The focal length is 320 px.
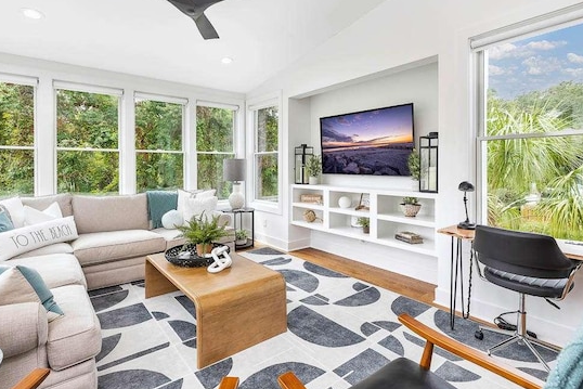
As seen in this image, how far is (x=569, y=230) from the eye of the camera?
2298 millimetres

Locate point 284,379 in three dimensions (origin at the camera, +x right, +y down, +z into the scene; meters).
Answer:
(-0.02, 0.60, 1.01)

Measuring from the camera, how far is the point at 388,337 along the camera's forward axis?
228 centimetres

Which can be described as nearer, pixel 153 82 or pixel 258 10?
pixel 258 10

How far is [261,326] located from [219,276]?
47 centimetres

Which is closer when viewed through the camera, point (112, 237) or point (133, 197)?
point (112, 237)

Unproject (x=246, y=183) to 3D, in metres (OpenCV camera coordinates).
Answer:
(-0.79, -0.19, 5.65)

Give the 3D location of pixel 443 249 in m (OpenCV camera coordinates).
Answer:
(1.41, 0.51, 2.88)

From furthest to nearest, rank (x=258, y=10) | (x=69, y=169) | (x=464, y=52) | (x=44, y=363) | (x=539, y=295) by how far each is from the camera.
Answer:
(x=69, y=169) → (x=258, y=10) → (x=464, y=52) → (x=539, y=295) → (x=44, y=363)

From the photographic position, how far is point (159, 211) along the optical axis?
4.21 m

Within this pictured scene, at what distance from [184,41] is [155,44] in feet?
1.15

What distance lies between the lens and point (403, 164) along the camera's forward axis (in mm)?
3597

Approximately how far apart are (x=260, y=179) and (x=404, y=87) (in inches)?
112

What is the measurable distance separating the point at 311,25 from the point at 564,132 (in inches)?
106

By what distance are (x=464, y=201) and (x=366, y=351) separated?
4.85 feet

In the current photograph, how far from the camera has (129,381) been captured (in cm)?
184

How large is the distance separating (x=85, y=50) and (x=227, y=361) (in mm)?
3820

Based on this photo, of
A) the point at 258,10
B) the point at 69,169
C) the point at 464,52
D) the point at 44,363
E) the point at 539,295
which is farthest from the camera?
the point at 69,169

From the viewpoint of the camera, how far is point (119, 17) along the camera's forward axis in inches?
127

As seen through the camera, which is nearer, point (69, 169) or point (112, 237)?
point (112, 237)

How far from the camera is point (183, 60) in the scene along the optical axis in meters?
4.25

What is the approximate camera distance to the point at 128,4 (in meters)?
3.05

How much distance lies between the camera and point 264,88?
17.1 feet
